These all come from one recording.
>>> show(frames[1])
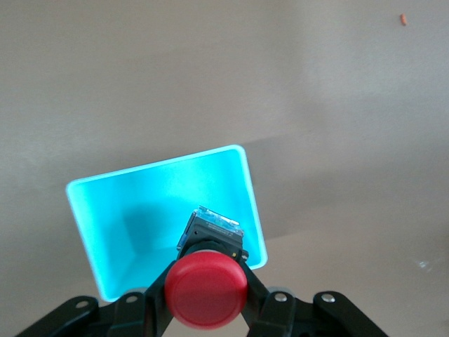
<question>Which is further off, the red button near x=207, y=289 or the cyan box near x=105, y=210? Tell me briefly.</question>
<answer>Farther: the cyan box</answer>
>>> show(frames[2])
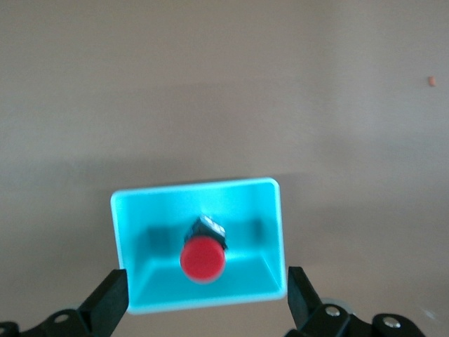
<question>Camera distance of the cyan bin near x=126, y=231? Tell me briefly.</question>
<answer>That's 10.1 inches.</answer>
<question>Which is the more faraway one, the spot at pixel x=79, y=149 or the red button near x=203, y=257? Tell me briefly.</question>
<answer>The spot at pixel x=79, y=149 is deeper.</answer>
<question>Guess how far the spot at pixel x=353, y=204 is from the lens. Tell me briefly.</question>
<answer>Roughly 12.4 inches from the viewpoint.</answer>
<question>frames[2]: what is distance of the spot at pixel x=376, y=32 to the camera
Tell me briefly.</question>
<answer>It's about 11.7 inches away.</answer>
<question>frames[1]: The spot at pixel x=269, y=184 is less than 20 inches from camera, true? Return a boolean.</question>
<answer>true</answer>
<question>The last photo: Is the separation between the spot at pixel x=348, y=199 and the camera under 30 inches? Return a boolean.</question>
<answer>true</answer>
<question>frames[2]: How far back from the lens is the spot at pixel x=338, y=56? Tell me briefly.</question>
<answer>It's roughly 11.7 inches from the lens.</answer>
